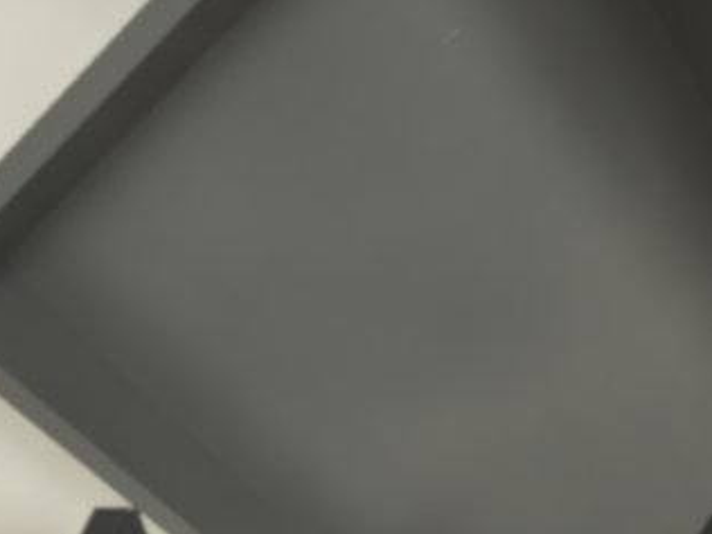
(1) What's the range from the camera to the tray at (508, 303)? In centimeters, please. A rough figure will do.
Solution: 14 centimeters
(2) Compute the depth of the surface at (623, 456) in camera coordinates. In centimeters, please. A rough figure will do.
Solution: 15 centimeters
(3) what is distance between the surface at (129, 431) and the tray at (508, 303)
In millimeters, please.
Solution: 93 millimeters
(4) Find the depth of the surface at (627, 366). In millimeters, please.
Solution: 142 millimeters
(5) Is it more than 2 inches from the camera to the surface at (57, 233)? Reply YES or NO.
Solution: YES
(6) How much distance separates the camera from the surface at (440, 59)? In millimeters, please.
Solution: 125 millimeters
